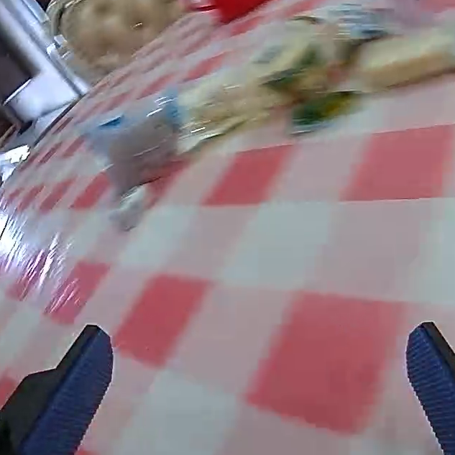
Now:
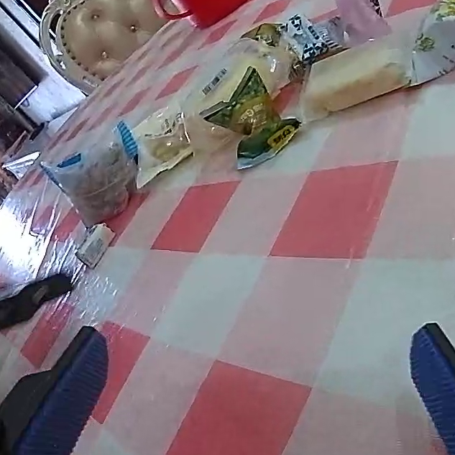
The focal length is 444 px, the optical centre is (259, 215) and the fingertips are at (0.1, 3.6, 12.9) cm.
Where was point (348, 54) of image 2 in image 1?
[400, 39]
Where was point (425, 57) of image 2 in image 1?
out of view
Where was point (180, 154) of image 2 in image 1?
[229, 122]
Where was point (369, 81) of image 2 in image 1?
[424, 60]
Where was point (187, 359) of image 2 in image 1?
[259, 297]
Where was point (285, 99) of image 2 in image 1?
[336, 75]
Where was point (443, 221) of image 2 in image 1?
out of view
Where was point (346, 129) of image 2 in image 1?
[400, 100]
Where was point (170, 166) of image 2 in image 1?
[217, 133]
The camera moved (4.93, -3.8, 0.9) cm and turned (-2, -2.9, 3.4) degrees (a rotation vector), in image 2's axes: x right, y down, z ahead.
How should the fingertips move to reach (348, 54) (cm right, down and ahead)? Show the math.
In image 1: (400, 39)
Lens distortion: too large to triangulate
Estimated depth ≈ 26.2 cm
Right of the camera ≈ 5.6 cm
Down from the camera ≈ -10.1 cm
Offset = (right, down, depth) − fingertips = (5.6, -10.1, 26.2) − (0.1, 3.6, 12.9) = (5.5, -13.7, 13.3) cm
If I closed now, would that point be between the fingertips? no
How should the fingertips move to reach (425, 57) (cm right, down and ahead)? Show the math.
In image 1: out of view, so can't triangulate
Estimated depth ≈ 22.4 cm
Right of the camera ≈ 9.2 cm
Down from the camera ≈ -8.8 cm
Offset = (right, down, depth) − fingertips = (9.2, -8.8, 22.4) − (0.1, 3.6, 12.9) = (9.1, -12.4, 9.5) cm
If I closed now, would that point be between the fingertips? no
